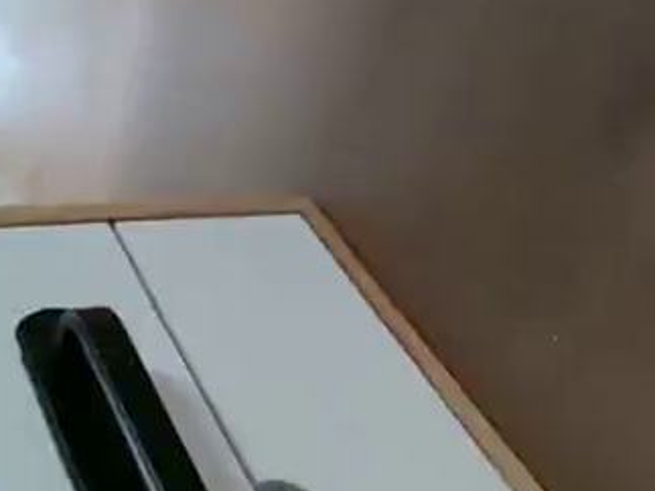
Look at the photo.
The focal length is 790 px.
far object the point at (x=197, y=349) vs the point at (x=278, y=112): point at (x=278, y=112)
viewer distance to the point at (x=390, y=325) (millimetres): 348
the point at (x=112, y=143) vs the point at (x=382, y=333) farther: point at (x=112, y=143)
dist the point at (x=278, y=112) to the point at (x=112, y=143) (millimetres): 239
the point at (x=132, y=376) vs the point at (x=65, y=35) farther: point at (x=65, y=35)
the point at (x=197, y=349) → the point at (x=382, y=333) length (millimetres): 87
